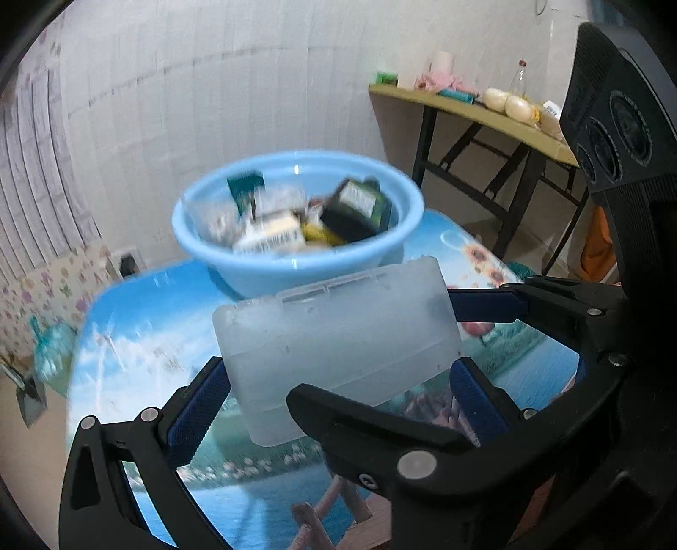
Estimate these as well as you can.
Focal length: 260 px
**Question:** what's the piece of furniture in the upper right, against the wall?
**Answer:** It's a table with a yellowish-tan top and black legs.

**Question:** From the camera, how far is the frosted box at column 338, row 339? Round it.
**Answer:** Roughly 4 inches.

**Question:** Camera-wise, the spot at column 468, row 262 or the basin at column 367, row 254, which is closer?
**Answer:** The basin at column 367, row 254.

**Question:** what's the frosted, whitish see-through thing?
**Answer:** It's a translucent plastic box held in the gripper.

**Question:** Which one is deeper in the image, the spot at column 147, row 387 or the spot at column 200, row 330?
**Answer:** The spot at column 200, row 330.

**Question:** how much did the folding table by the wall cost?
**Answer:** Can't tell the price of that table from a photo.

